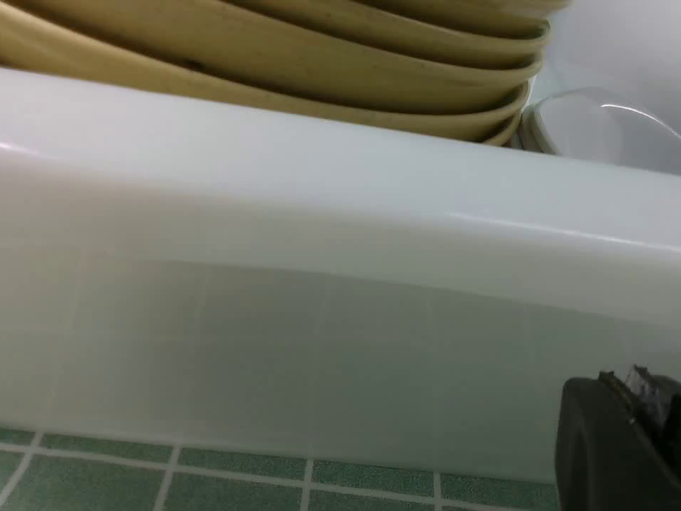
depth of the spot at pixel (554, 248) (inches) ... 5.1
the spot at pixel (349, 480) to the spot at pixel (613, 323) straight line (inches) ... 4.7
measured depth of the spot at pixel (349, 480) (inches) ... 8.9
